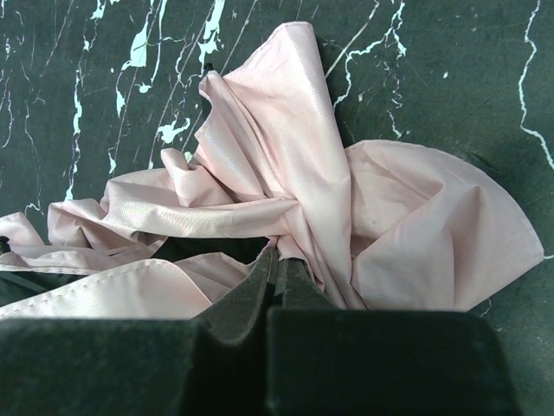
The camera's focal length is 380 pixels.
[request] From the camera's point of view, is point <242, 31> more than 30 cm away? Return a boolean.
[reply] false
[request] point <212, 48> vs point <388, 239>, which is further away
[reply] point <212, 48>
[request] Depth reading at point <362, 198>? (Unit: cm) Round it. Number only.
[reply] 13
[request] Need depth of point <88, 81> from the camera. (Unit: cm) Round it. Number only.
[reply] 22
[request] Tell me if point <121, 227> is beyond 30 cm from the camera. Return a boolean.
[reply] false
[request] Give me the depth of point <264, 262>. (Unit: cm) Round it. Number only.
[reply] 13
